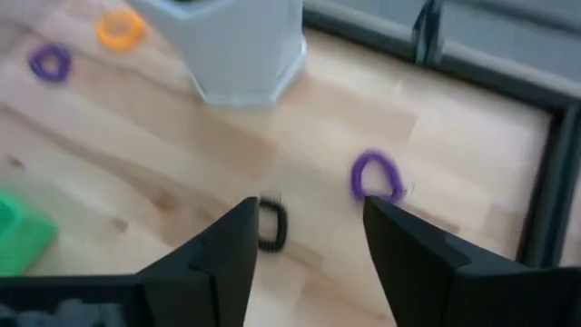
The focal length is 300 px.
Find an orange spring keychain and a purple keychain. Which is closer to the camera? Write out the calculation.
Orange spring keychain: pixel (122, 25), depth ≈ 35.7 cm
Purple keychain: pixel (372, 154), depth ≈ 28.7 cm
Compare the depths: 28.7 < 35.7
Closer: purple keychain
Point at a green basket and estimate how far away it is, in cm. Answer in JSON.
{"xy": [29, 232], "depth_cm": 24.9}
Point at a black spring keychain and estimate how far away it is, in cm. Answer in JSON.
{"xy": [273, 246], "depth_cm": 26.5}
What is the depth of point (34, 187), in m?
0.30
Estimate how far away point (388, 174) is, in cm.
28.1
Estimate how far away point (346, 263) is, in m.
0.26
